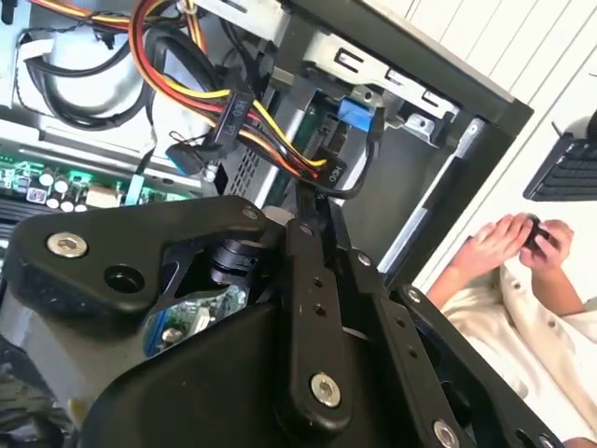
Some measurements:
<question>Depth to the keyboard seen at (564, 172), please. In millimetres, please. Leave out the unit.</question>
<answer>643</answer>
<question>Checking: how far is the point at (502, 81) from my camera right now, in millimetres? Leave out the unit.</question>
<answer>389</answer>
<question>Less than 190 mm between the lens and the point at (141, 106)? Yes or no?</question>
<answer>No.</answer>
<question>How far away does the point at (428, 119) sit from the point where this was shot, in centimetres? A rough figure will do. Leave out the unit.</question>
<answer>18</answer>
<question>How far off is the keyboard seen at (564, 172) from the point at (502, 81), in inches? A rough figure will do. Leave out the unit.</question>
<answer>14</answer>
